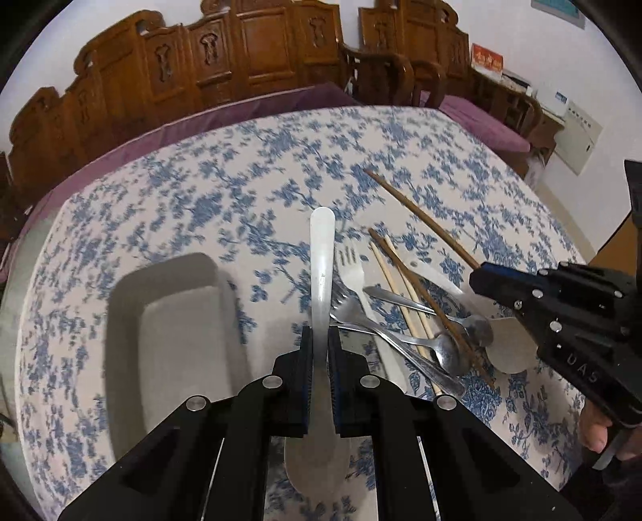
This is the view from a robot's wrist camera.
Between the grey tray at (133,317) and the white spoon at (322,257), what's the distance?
214 millimetres.
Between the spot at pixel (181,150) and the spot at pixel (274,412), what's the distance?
522 millimetres.
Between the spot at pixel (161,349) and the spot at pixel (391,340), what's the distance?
217 millimetres.
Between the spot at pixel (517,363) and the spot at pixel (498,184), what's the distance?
322 millimetres.
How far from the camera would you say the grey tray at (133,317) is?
198 millimetres.
